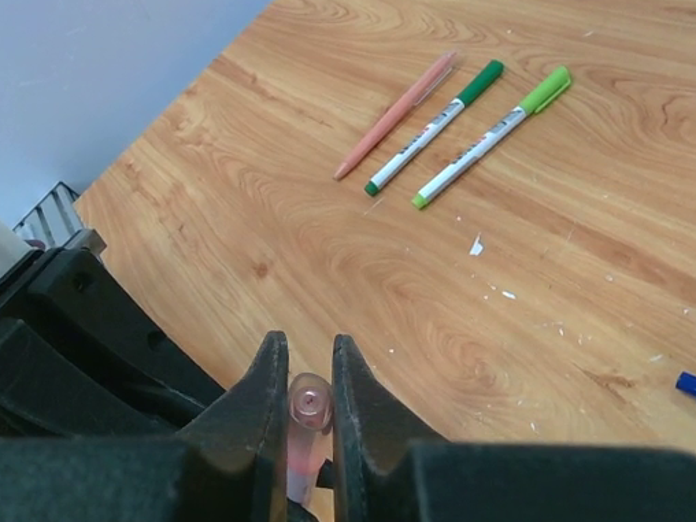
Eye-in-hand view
In terms of distance to the camera, which is greater: the spot at pixel (465, 145) or the spot at pixel (663, 130)? spot at pixel (465, 145)
When you look at this photo, can you tell me which of the two, the spot at pixel (556, 58) or the spot at pixel (281, 136), is positioned farther away from the camera that took it? spot at pixel (281, 136)
For the log: distance between the spot at pixel (663, 130) and the spot at pixel (281, 136)? I need it in millimeters. Leave out the unit. 317
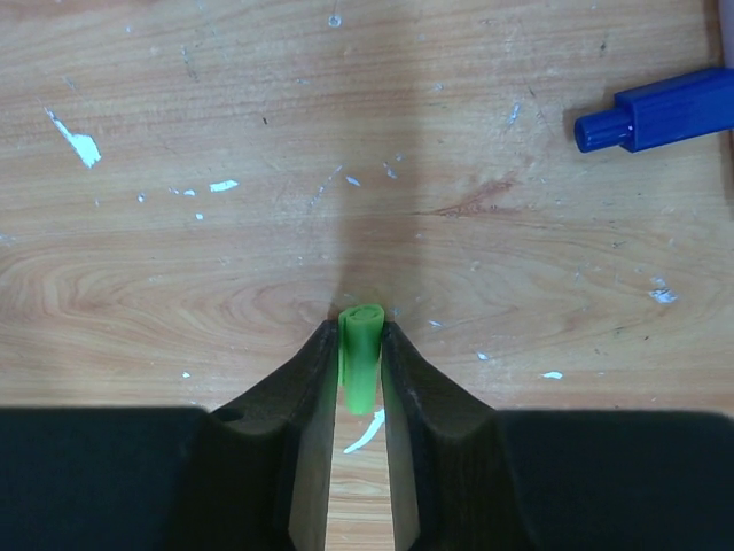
In terms of distance to the camera, which is greater: the spot at pixel (657, 59) or the spot at pixel (72, 224)? spot at pixel (72, 224)
When you look at this photo, can you tell me which of the two, the spot at pixel (397, 66) or the spot at pixel (247, 331), is positioned farther away from the camera that took it? spot at pixel (247, 331)
For the log: distance between the spot at pixel (397, 66) and the spot at pixel (385, 274)? I need it in millimeters. Leave out the unit. 60
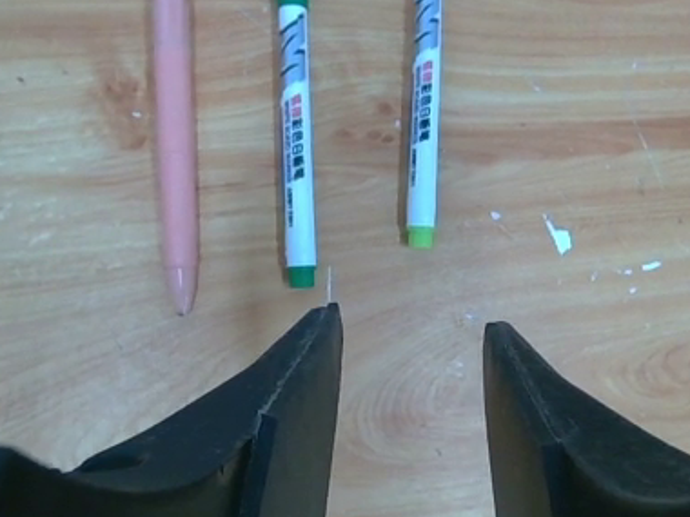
In terms of distance to the camera, which is greater: the spot at pixel (173, 42) or the spot at pixel (269, 465)? spot at pixel (173, 42)
For the log: distance between the spot at pixel (618, 98) and the spot at pixel (2, 167)? I need it in millimeters. Leave out the unit. 230
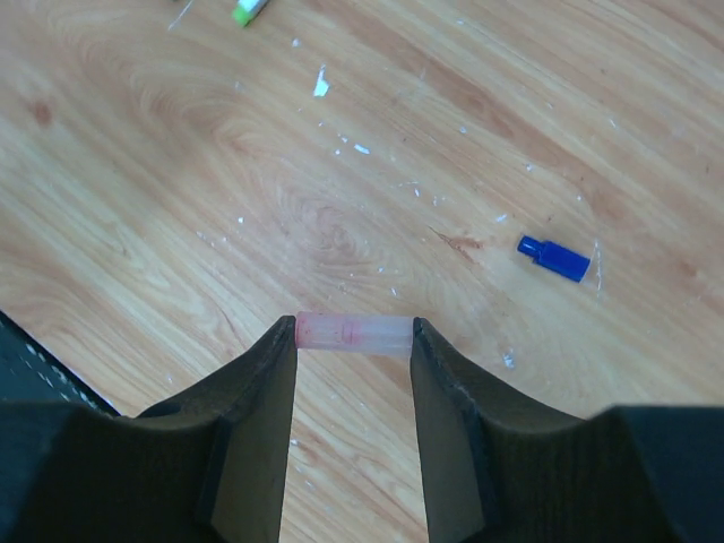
For the log: distance between the spot at pixel (510, 269) and the spot at pixel (536, 61)? I need it in millimeters. Leave out the unit. 108
